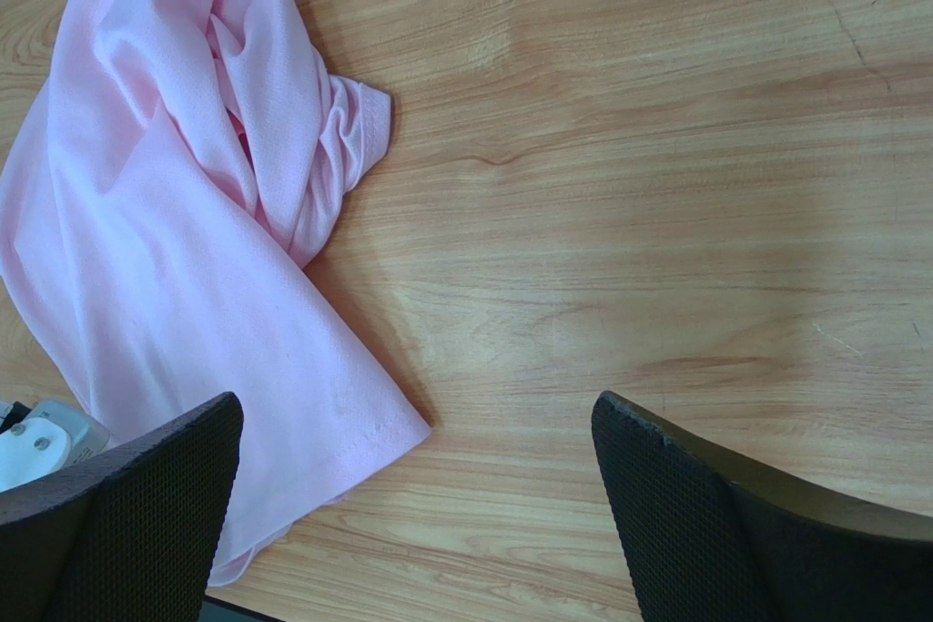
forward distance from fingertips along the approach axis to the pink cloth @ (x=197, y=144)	144 millimetres
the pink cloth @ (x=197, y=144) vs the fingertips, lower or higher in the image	Higher
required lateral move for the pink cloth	Left
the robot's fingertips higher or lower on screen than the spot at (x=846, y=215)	Lower
